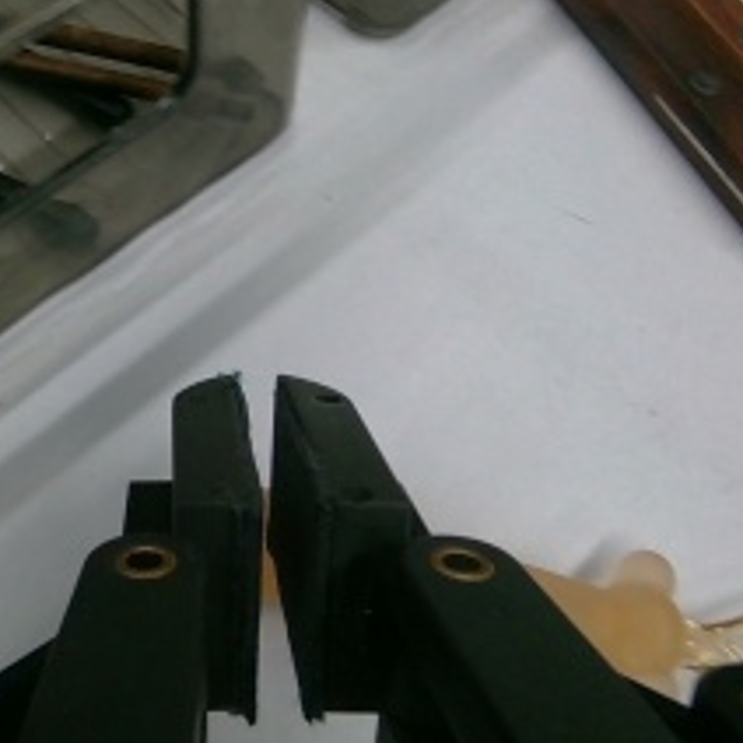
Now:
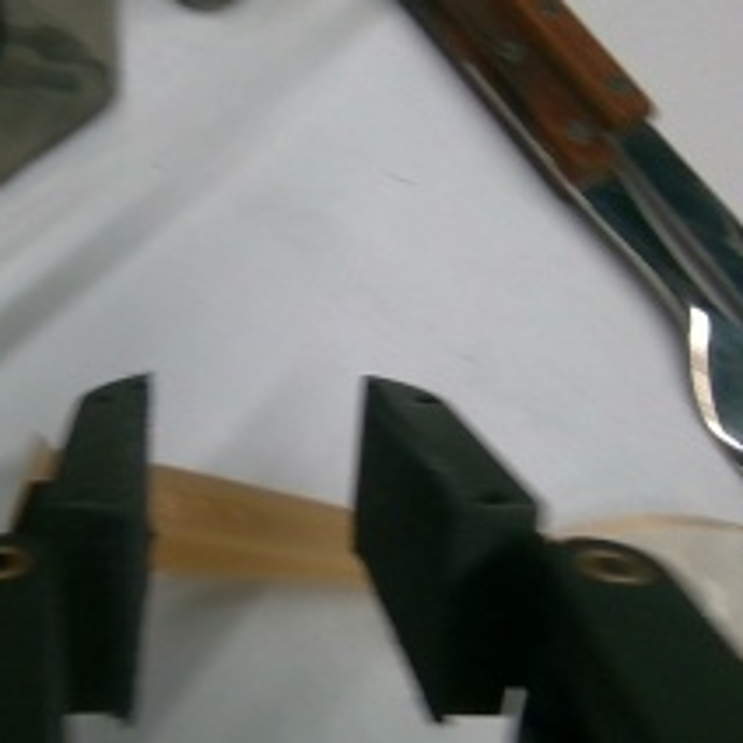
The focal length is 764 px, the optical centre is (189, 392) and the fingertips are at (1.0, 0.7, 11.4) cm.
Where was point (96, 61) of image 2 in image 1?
[270, 91]
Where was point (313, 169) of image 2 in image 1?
[485, 205]
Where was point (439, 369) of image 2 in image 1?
[619, 421]
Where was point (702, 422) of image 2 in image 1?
out of view
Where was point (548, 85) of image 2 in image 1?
out of view
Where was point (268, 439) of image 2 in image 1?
[433, 484]
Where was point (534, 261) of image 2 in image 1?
[726, 309]
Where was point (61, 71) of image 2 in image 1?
[242, 102]
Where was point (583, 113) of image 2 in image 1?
out of view
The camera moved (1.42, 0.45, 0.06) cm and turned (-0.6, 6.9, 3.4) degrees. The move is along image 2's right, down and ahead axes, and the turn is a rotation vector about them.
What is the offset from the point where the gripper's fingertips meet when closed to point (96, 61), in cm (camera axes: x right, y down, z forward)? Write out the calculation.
In image 1: (270, 91)
Lens distortion: small
Corrected for the turn = (270, 91) rotated by (0.6, -6.9, -3.4) degrees = (160, 81)
Shift in x = 160 - 96 = 64 px
Pixels from centre = 160 - 189 = -29 px
Depth = (focal length · move right - pixels from centre · move ahead) / shift = (764 · 1.42 - (-29) · 0.06) / 64 = (1084.88 - (-1.74)) / 64 = 1086.62 / 64 = 17.0 cm
Right of the camera = (x - centre x) · depth / focal length = (96 - 189) · 17.0 / 764 = -2.1 cm
Down from the camera = (y - centre y) · depth / focal length = (61 - 392) · 17.0 / 764 = -7.4 cm
From the fingertips = (right, down, depth) - fingertips = (-2.1, -7.4, 17.0) - (1.0, 0.7, 11.4) = (-3.1, -8.1, 5.6) cm
Between the fingers? no
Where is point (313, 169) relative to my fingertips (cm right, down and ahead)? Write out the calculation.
In image 1: (485, 205)
Lens distortion: small
Corrected for the turn = (485, 205) rotated by (0.6, -6.9, -3.4) degrees = (373, 190)
Shift in x = 373 - 313 = 60 px
Pixels from centre = 373 - 189 = 184 px
Depth = (focal length · move right - pixels from centre · move ahead) / shift = (764 · 1.42 - 184 · 0.06) / 60 = (1084.88 - 11.04) / 60 = 1073.84 / 60 = 17.9 cm
Right of the camera = (x - centre x) · depth / focal length = (313 - 189) · 17.9 / 764 = 2.9 cm
Down from the camera = (y - centre y) · depth / focal length = (169 - 392) · 17.9 / 764 = -5.2 cm
From the fingertips = (right, down, depth) - fingertips = (2.9, -5.2, 17.9) - (1.0, 0.7, 11.4) = (1.9, -5.9, 6.5) cm
Between the fingers? no
